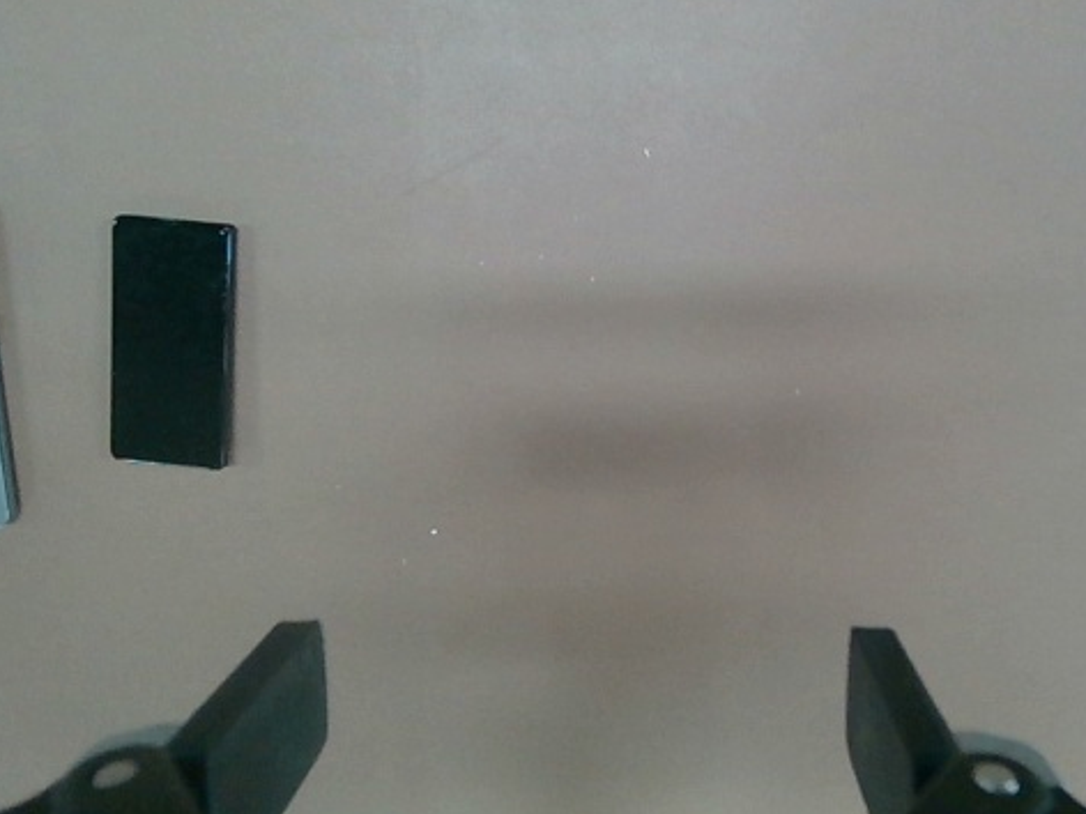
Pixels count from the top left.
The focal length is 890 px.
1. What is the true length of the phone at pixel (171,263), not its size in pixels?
6 inches
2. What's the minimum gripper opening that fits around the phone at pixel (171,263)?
3 inches
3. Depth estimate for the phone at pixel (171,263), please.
22 inches
